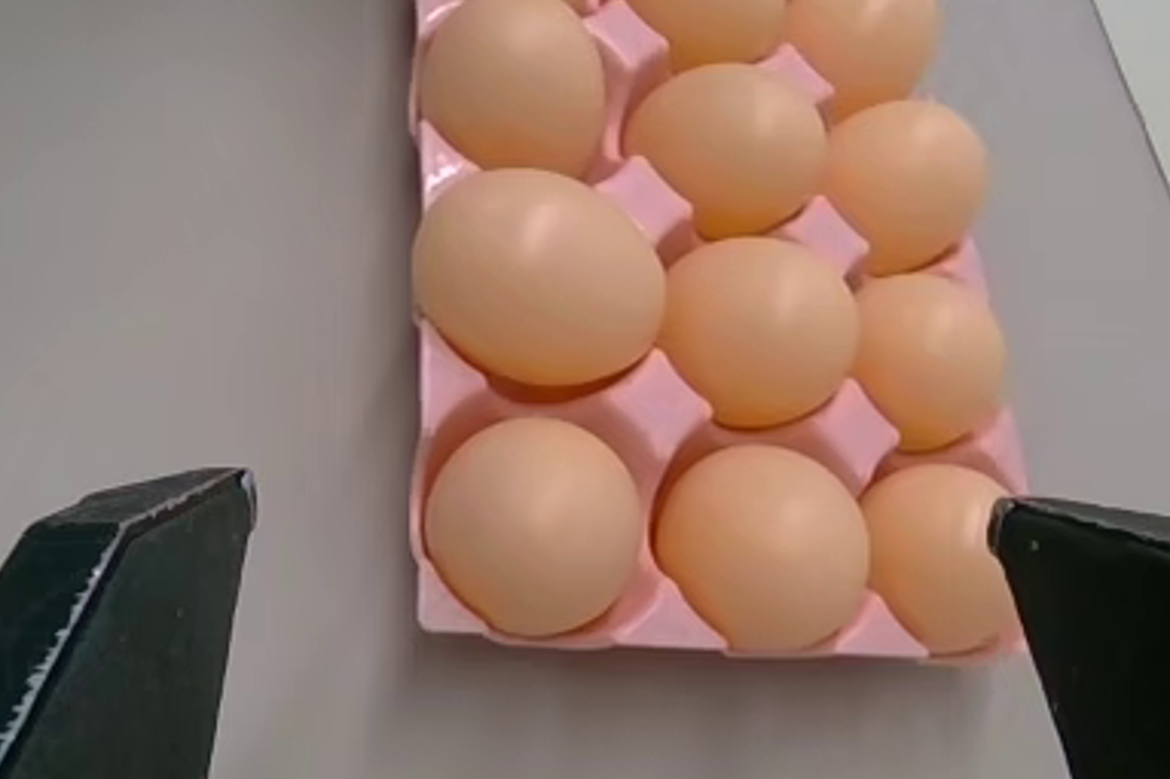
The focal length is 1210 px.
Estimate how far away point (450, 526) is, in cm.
20.7
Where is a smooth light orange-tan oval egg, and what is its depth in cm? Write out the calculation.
Location: (508, 77)
Edges: (419, 67), (602, 86)
Span in the image = √((602 − 419)² + (86 − 67)²) = 184 px
Physical span ≈ 3.7 cm
Distance from the camera = focal length × physical span ÷ span in the image = 1210 × 3.7 ÷ 184 = 24.3 cm
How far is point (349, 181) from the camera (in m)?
0.272
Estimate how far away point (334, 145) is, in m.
0.275
